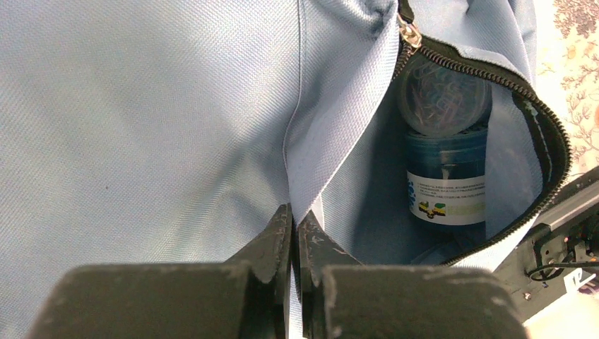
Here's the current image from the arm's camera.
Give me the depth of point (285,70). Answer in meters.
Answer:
roughly 0.244 meters
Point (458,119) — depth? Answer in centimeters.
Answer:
roughly 22.2 centimeters
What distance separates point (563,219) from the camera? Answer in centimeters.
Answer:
roughly 39.7 centimeters
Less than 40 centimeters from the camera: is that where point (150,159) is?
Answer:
yes
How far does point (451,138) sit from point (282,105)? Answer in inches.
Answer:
roughly 5.3 inches
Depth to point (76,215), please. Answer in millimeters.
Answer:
roughly 233 millimeters
